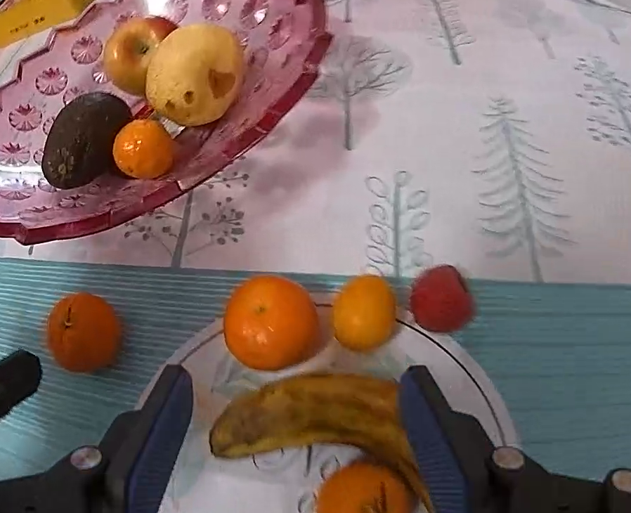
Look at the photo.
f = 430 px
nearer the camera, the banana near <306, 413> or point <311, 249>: the banana near <306, 413>
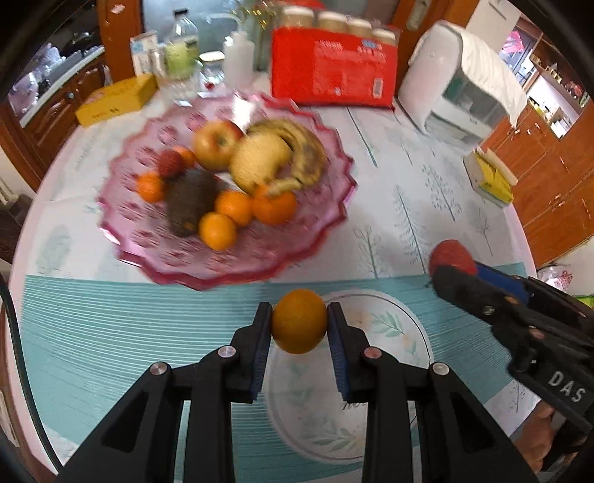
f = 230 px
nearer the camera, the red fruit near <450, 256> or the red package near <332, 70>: the red fruit
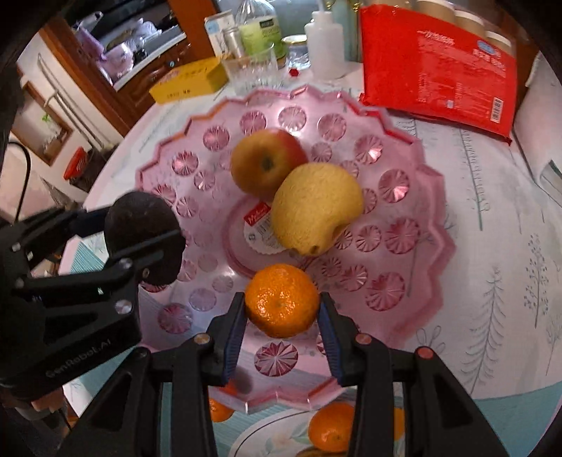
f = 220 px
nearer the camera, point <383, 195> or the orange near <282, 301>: the orange near <282, 301>
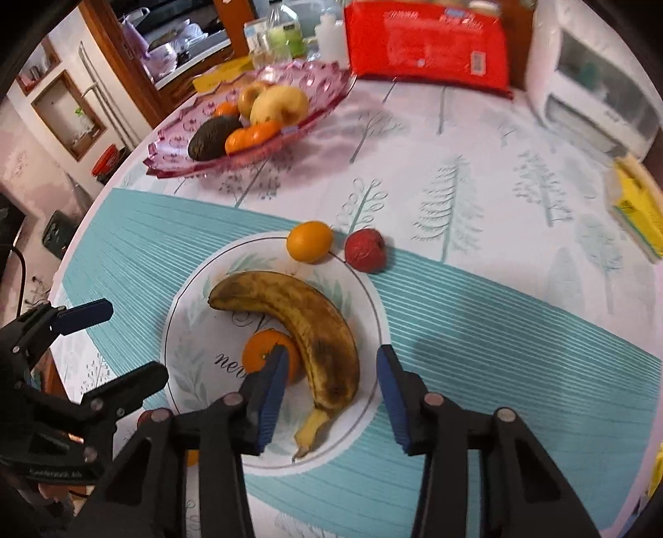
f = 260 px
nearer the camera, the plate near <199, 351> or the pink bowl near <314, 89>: the plate
